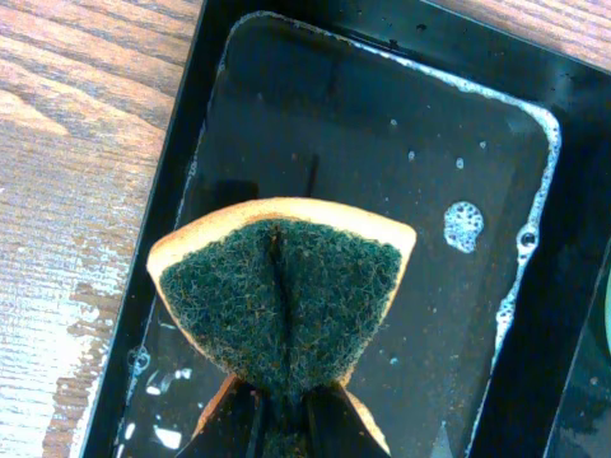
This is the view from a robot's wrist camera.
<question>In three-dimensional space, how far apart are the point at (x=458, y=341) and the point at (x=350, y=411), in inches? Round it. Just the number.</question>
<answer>6</answer>
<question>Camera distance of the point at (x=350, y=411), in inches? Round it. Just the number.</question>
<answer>3</answer>
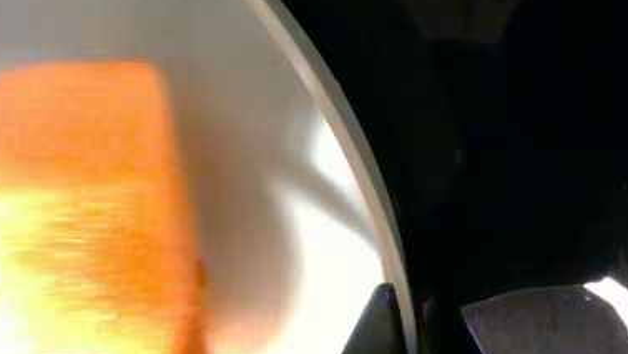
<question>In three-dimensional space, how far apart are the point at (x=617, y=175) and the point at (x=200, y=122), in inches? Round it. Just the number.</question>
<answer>3</answer>
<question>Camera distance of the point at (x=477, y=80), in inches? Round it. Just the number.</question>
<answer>3</answer>
